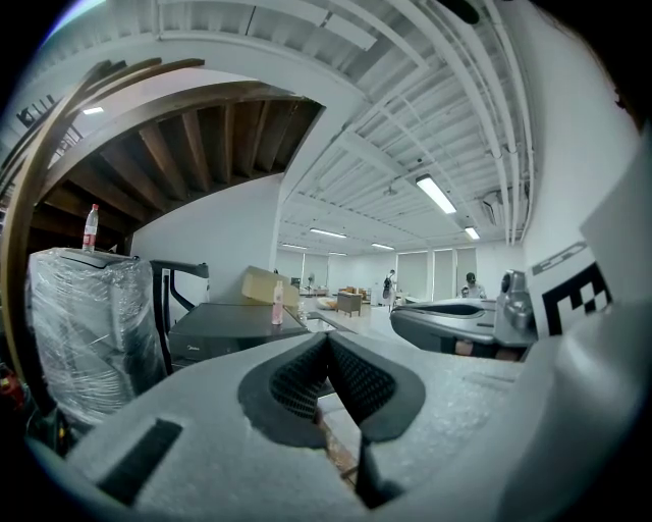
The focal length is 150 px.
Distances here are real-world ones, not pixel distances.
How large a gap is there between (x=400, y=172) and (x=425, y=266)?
424.5cm

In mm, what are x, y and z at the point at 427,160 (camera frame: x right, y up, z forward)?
(1294, 1230, 1572)

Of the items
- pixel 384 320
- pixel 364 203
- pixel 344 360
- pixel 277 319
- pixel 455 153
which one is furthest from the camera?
pixel 384 320

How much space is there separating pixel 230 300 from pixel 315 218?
2930mm

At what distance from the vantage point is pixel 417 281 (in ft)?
16.207

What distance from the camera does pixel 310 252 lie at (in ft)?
19.023

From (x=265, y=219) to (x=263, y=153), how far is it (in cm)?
83.0

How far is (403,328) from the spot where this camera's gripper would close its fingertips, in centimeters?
7.6

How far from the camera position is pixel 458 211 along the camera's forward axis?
2.591 m

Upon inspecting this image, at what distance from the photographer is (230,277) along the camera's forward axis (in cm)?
170.8

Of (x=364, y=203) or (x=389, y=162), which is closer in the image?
(x=389, y=162)

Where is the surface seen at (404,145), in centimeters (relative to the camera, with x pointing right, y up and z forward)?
(91.1, 128.8, 143.7)

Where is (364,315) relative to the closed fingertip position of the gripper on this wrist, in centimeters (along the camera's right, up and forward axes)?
(125.5, -188.9, 472.4)

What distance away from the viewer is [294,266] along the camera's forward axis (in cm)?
575.7

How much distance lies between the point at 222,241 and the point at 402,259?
219.68 inches

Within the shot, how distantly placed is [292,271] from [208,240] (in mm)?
4222

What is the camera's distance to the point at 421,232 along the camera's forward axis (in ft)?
13.909

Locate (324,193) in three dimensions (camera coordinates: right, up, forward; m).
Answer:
(-0.027, 1.201, 2.785)

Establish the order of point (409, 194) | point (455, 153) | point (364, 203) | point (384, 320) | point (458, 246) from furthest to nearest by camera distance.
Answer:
1. point (458, 246)
2. point (384, 320)
3. point (364, 203)
4. point (409, 194)
5. point (455, 153)

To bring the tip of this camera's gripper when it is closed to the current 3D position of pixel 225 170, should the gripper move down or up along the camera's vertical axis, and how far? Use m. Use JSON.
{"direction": "up", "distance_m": 0.969}

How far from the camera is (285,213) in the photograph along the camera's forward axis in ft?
12.630

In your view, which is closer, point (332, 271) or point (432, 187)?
point (432, 187)

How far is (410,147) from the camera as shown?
144.9 centimetres

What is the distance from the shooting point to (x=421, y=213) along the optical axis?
9.918 feet

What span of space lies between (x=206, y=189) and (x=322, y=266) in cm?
492.4

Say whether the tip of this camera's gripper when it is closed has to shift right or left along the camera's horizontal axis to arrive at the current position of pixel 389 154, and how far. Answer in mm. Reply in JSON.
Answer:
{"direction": "right", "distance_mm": 781}

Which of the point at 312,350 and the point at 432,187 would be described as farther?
the point at 432,187
